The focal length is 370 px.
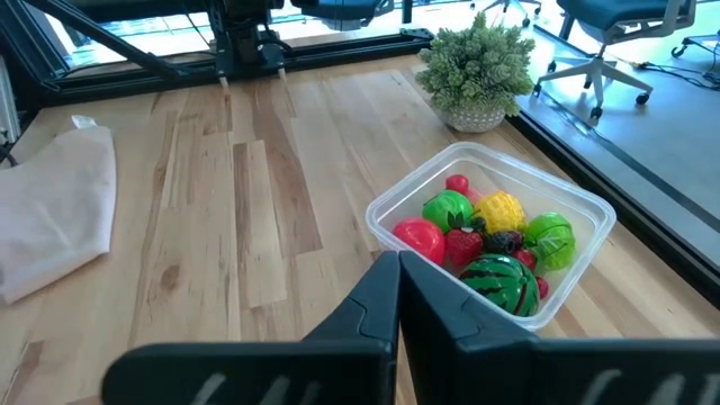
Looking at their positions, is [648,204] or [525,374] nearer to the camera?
[525,374]

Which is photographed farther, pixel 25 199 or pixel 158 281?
pixel 25 199

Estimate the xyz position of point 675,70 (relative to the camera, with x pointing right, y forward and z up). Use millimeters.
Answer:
(2424, 2829, 1047)

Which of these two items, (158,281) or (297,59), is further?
(297,59)

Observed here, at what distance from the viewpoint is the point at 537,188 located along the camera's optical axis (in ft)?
1.254

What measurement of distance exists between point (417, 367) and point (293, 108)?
0.570 m

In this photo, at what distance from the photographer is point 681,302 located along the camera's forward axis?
328 millimetres

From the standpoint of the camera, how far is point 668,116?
2.361m

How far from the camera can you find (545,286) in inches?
12.57

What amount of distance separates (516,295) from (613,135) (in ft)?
8.003

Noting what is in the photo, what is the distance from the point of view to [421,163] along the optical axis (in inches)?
19.21

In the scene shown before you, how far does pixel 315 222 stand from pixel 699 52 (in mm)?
4063

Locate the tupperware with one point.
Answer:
(381,217)

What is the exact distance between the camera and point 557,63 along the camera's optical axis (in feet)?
9.673

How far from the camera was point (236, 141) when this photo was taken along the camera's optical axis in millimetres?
536

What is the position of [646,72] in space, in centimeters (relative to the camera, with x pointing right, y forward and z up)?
(221.2, 284.7, 103.6)

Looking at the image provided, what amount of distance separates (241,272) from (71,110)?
0.516 m

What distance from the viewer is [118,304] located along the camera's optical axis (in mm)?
340
